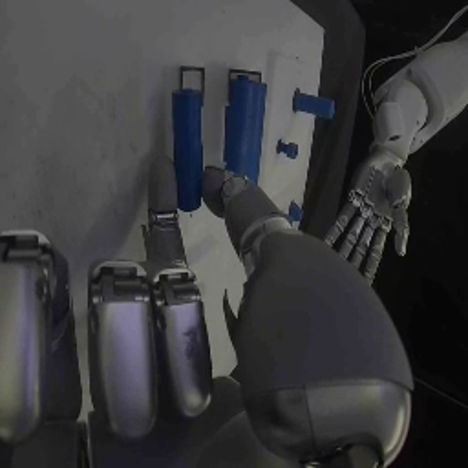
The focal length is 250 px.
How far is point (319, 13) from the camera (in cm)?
26.1
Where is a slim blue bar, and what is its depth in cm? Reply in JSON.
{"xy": [189, 148], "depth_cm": 13.0}
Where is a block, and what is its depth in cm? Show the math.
Pixel: (247, 127)
Edge pixels: (225, 124), (262, 127)
Apparent size = sqrt((262 - 225)^2 + (127 - 124)^2) = 37 px
Physical size: about 2.5 cm
Depth = focal length * physical size / apparent size = 250 * 2.5 / 37 = 16.9 cm
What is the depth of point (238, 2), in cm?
15.5
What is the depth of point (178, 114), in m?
0.124
